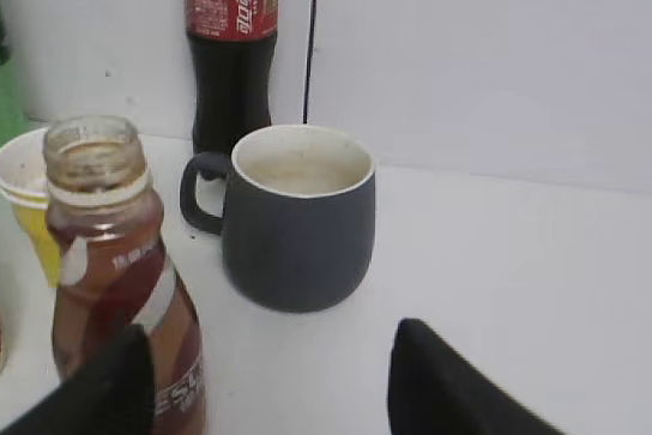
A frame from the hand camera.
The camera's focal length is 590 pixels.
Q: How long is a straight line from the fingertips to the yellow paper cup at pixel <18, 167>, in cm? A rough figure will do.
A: 24
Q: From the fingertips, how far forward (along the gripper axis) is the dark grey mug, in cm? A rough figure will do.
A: 17
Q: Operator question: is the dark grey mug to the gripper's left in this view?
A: No
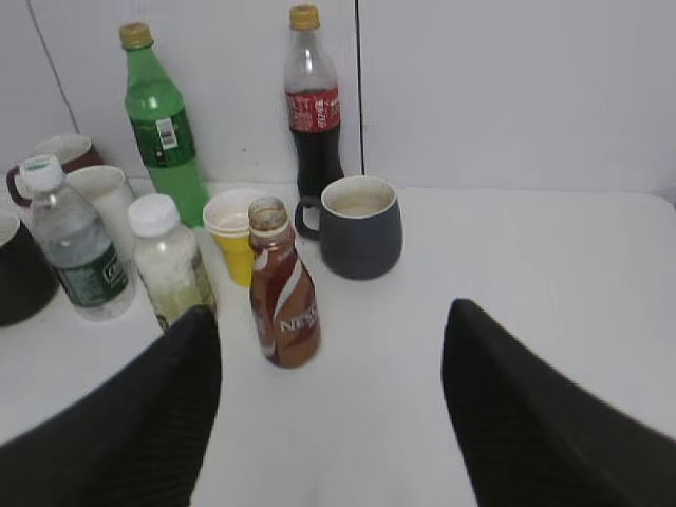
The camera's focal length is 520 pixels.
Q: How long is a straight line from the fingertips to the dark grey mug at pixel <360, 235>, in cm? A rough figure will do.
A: 39
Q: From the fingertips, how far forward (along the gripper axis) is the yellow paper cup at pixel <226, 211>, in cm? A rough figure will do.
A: 40
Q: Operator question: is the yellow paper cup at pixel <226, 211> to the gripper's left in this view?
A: Yes
